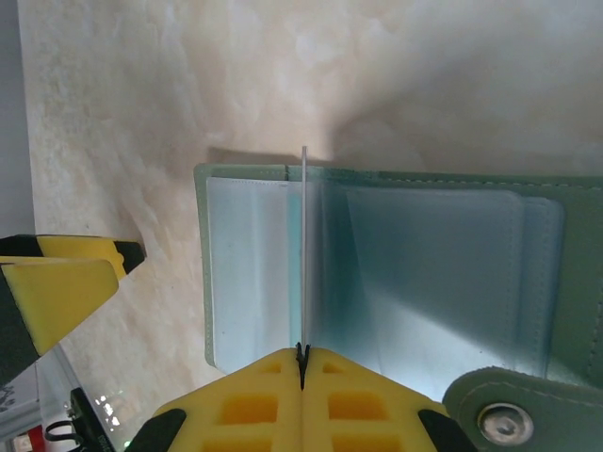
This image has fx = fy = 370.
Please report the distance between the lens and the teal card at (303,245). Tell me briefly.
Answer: Looking through the camera, the teal card at (303,245) is about 13.0 centimetres away.
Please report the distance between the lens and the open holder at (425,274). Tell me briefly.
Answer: Looking through the camera, the open holder at (425,274) is about 10.8 centimetres away.
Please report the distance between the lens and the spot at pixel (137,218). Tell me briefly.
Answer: Looking through the camera, the spot at pixel (137,218) is about 25.1 centimetres away.
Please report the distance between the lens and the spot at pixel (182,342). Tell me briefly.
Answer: Looking through the camera, the spot at pixel (182,342) is about 23.7 centimetres away.
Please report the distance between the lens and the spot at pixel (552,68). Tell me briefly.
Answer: Looking through the camera, the spot at pixel (552,68) is about 8.4 centimetres away.
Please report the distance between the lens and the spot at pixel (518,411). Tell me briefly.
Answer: Looking through the camera, the spot at pixel (518,411) is about 6.7 centimetres away.
